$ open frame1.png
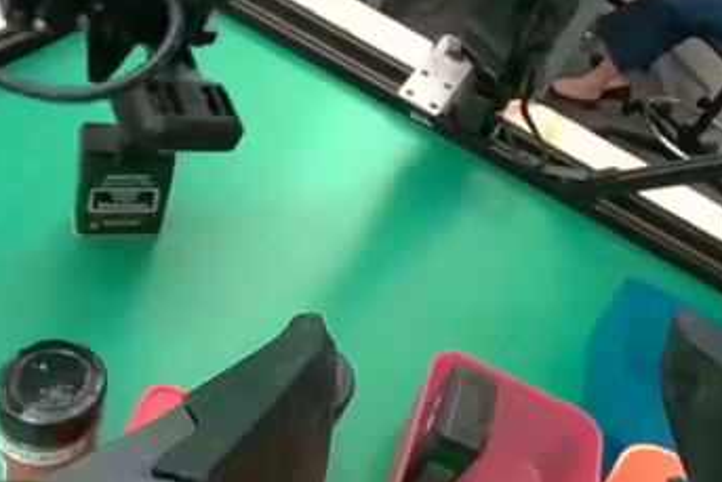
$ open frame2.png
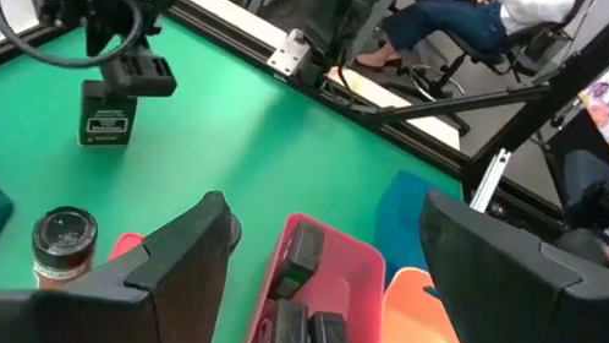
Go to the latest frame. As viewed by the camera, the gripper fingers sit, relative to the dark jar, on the right.
